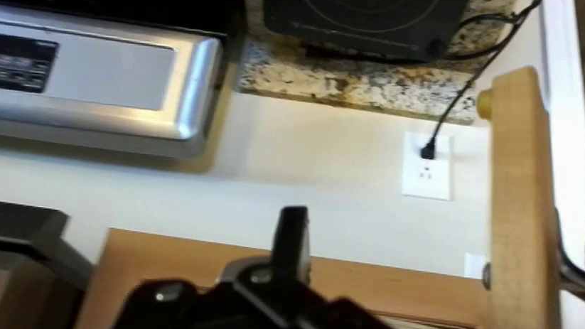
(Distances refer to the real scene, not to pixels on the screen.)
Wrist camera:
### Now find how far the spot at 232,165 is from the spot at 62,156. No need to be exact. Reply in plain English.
My estimate is 26 centimetres.

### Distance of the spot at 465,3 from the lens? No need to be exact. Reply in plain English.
Around 72 centimetres.

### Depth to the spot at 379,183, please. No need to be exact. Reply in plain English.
Looks like 84 centimetres.

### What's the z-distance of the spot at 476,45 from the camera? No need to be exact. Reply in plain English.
Close to 87 centimetres.

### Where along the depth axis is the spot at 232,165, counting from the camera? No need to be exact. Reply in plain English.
It's about 87 centimetres away.

